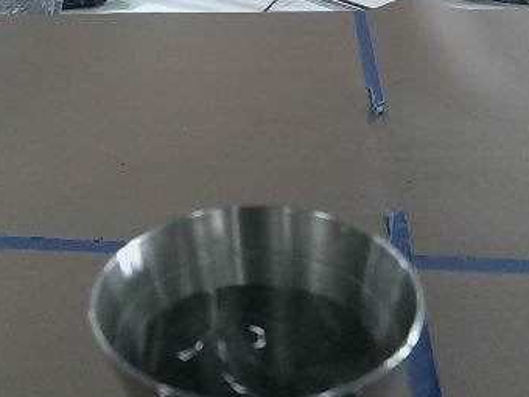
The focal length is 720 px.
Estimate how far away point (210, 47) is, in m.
0.595
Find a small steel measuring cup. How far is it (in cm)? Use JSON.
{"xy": [252, 360], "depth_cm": 12.1}
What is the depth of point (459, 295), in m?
0.285
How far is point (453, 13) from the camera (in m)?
0.643
